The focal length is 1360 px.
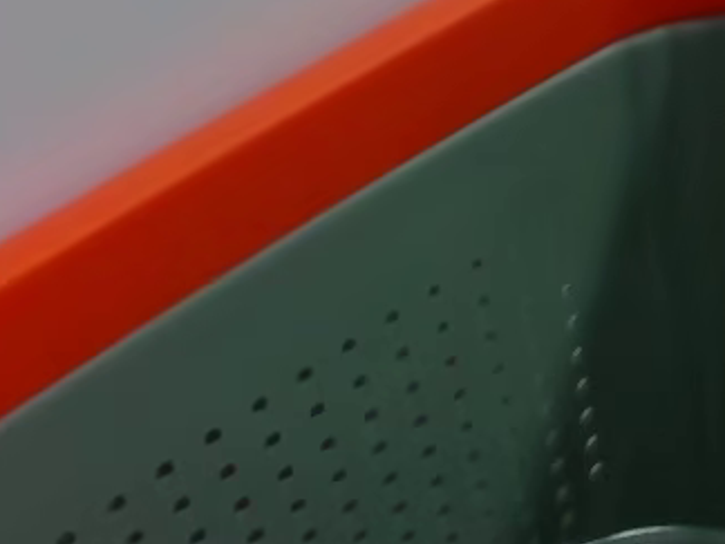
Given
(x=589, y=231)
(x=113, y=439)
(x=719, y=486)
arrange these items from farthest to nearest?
(x=719, y=486) > (x=589, y=231) > (x=113, y=439)

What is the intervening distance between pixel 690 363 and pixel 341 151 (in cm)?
11.2

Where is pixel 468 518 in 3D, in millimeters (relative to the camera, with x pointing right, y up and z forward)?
(24, -56, 309)

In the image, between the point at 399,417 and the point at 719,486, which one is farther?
the point at 719,486

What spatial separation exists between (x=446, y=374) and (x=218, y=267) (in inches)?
2.65

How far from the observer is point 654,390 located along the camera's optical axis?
0.31m

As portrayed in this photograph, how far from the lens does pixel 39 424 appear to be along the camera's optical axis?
221mm

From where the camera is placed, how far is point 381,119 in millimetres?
233

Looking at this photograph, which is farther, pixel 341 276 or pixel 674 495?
pixel 674 495

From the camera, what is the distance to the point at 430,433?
0.28 m

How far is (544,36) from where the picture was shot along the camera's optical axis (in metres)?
0.24

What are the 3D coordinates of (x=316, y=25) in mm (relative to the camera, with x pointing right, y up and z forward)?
(-8, 43, 238)

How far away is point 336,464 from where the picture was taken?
270 millimetres

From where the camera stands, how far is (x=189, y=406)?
238 millimetres

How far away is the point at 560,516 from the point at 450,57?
0.14 meters

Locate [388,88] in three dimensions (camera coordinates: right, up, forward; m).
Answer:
(0.004, 0.031, 0.231)

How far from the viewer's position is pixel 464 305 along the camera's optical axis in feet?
0.88

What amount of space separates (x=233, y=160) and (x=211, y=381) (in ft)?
0.14

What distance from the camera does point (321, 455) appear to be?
26.6 cm

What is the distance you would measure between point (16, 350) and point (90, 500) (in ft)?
0.12

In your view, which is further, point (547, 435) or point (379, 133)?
point (547, 435)

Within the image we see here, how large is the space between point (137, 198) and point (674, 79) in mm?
104

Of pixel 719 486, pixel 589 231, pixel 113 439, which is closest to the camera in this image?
pixel 113 439
